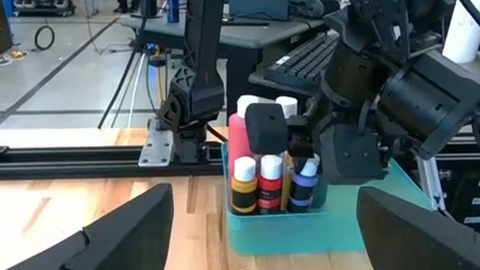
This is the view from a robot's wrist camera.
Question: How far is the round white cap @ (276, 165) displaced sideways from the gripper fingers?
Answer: 4.3 centimeters to the right.

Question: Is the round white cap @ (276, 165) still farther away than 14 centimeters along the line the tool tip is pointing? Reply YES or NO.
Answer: YES.

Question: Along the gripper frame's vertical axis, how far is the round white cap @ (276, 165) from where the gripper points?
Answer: 13.6 centimeters down.

